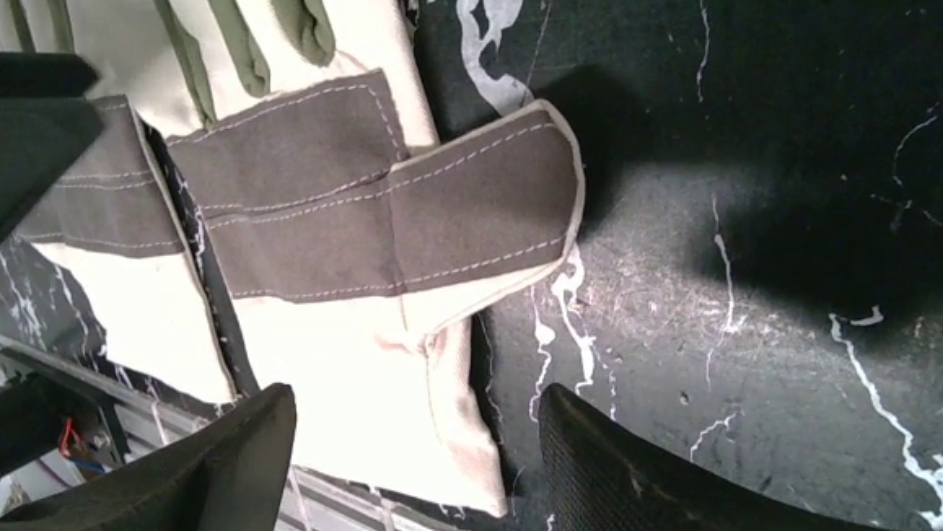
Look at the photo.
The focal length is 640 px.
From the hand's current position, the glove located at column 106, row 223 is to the left.
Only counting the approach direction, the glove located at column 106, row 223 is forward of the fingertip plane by sixteen centimetres.
